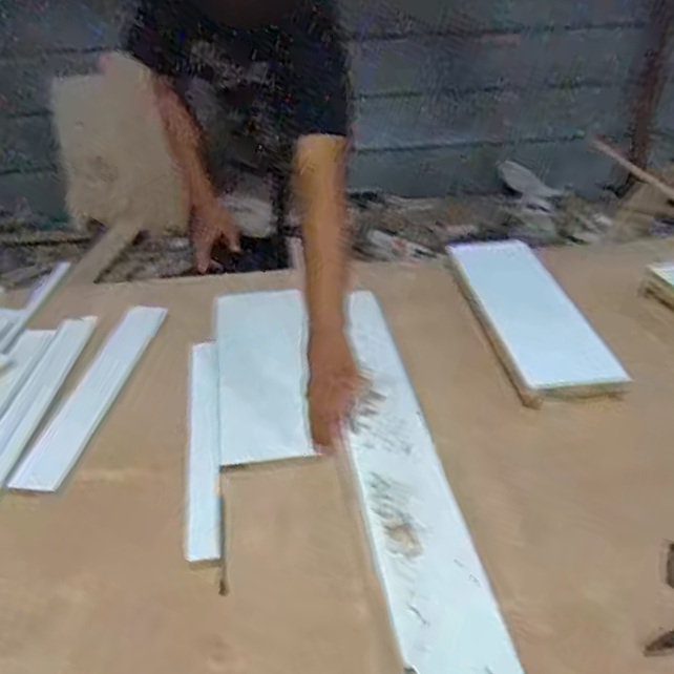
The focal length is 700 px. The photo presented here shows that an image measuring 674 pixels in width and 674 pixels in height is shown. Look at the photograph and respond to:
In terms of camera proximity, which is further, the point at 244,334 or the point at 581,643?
the point at 244,334

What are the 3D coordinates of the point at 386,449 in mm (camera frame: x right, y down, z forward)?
(70, 158, 982)

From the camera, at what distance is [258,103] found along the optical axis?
1510 millimetres

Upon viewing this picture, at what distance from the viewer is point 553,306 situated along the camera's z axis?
1247 mm

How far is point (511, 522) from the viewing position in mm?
940

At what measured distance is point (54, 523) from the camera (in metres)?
0.908

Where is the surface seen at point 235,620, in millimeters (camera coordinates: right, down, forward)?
(-114, 319, 790)

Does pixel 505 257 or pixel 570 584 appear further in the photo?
pixel 505 257

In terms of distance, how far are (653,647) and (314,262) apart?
666mm

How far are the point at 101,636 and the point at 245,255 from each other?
0.901 meters

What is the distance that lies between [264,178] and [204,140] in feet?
0.549

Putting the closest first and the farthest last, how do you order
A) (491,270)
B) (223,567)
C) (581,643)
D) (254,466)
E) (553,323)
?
(581,643)
(223,567)
(254,466)
(553,323)
(491,270)

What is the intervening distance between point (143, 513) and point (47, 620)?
16.5 centimetres

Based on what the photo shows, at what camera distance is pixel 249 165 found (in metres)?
1.524

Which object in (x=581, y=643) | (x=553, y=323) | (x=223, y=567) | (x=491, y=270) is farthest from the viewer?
(x=491, y=270)

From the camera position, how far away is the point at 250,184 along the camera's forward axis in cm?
152.9

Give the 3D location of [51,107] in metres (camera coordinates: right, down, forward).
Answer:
(-1.068, -0.859, 2.633)

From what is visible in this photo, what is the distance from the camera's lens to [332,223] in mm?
1094

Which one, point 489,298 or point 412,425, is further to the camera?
point 489,298

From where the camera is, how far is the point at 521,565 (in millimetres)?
854

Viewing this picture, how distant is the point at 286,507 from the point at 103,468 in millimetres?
269

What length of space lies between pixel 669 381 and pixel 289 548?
66.9 cm

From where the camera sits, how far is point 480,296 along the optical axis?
4.246 feet
